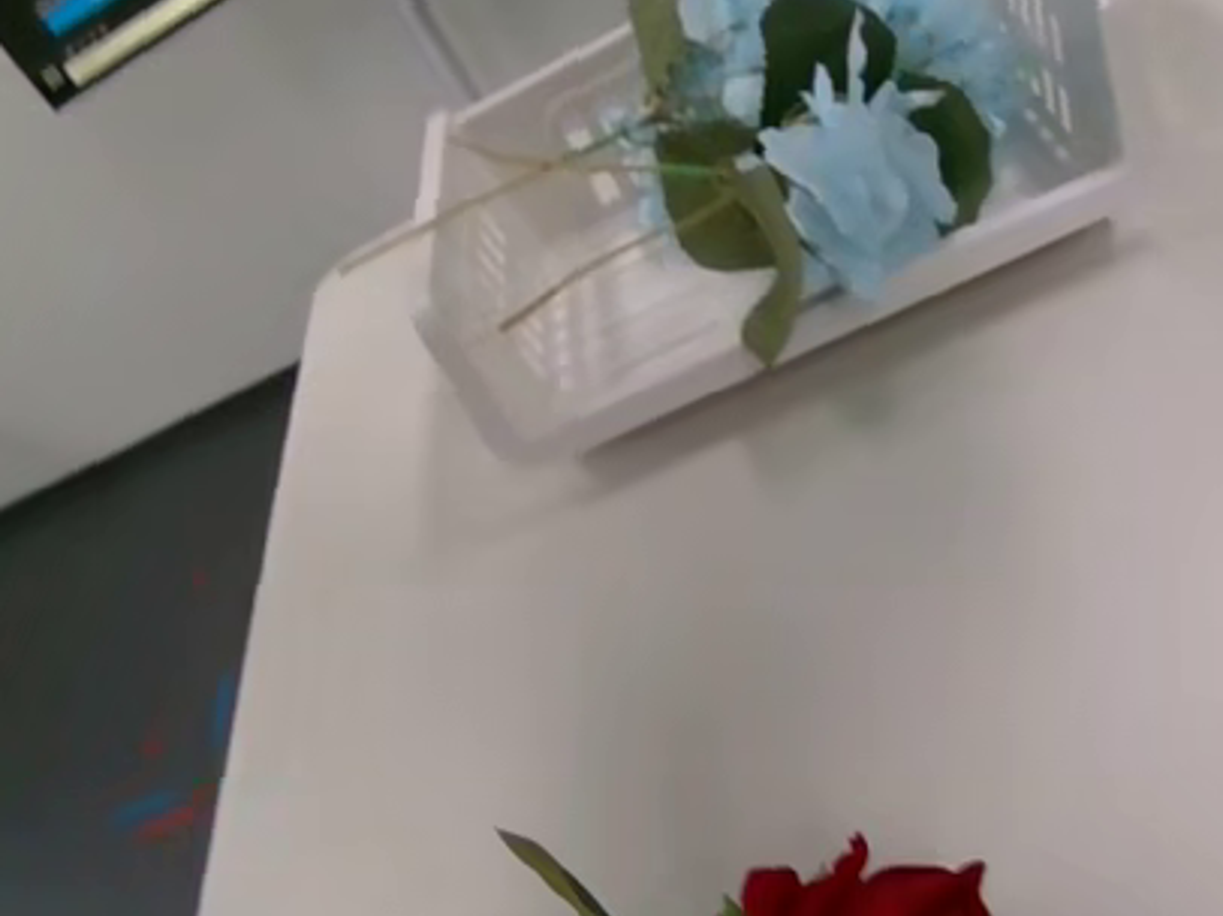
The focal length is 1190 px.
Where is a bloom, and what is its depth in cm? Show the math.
Position in the image: (866, 194)
Endpoints: (809, 120), (935, 237)
Apparent size = sqrt((935 - 809)**2 + (237 - 120)**2) = 172 px
Actual size ~ 8.1 cm
Distance = focal length * actual size / apparent size = 1190 * 8.1 / 172 = 56.0 cm
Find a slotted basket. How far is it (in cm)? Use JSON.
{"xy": [646, 332], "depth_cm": 68.7}
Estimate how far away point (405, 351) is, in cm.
82.1
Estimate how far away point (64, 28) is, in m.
1.525
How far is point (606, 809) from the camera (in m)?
0.483
